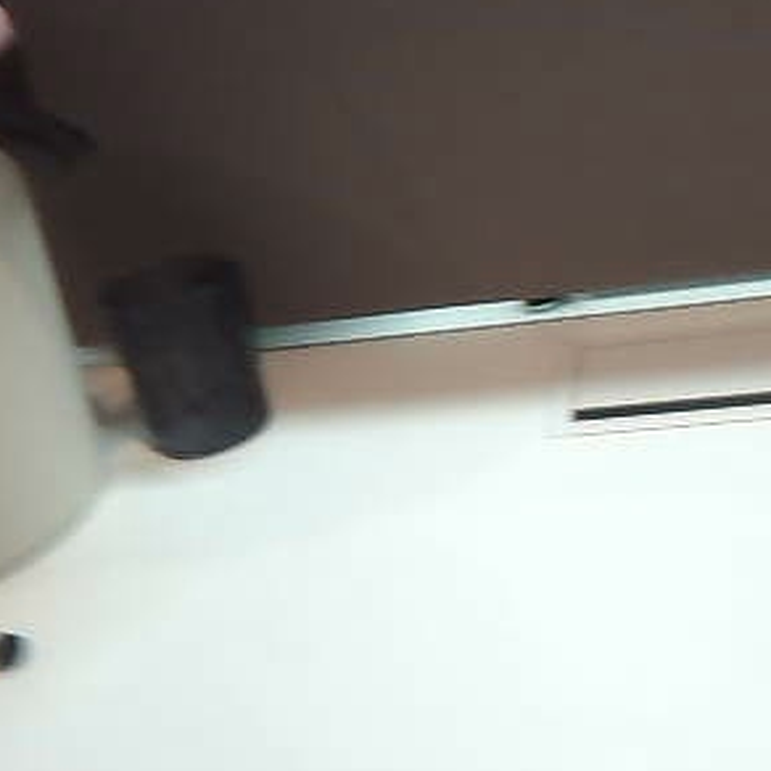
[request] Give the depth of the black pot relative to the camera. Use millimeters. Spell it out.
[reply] Six hundred seventy-two millimetres.
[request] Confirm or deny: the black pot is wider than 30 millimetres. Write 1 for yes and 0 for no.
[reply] 1
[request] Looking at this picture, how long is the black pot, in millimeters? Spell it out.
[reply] One hundred seventeen millimetres.
